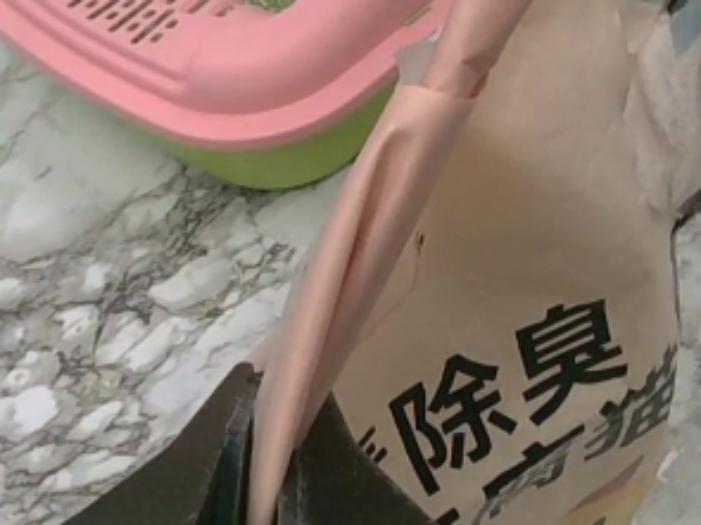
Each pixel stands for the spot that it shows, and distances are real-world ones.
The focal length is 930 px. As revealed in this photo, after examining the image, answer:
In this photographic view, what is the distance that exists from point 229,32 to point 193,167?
11.1 cm

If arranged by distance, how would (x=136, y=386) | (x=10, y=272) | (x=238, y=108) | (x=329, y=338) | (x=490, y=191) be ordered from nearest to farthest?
(x=329, y=338), (x=490, y=191), (x=238, y=108), (x=136, y=386), (x=10, y=272)

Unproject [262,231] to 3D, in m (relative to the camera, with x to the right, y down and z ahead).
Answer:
(-0.042, -0.015, 0.438)

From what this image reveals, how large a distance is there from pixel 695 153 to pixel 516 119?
0.060 meters

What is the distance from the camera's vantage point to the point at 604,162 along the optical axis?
0.541 feet

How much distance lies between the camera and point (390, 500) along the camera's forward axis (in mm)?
89

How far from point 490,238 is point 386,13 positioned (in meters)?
0.229

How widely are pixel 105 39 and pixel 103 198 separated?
100 mm

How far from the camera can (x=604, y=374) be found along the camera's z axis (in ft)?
0.628

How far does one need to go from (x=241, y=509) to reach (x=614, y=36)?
11.1 centimetres

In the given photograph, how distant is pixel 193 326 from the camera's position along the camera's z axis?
41.8 centimetres

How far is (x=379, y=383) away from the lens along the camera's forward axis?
16.8 centimetres

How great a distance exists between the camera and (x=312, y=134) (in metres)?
0.369

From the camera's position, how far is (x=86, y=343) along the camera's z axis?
1.376ft

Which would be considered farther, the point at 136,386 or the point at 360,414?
the point at 136,386

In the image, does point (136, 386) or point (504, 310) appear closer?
point (504, 310)

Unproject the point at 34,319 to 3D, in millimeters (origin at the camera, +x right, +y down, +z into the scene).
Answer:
(-147, 26, 428)

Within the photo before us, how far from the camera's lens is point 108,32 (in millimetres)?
384

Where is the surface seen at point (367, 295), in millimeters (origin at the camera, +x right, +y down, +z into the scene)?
(2, 4, 114)

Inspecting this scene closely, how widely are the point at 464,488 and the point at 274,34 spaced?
0.223 metres

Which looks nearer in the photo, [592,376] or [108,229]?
[592,376]

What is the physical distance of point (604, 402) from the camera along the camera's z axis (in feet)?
0.643

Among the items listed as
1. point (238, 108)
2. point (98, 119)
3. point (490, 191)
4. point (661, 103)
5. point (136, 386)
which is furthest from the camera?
point (98, 119)
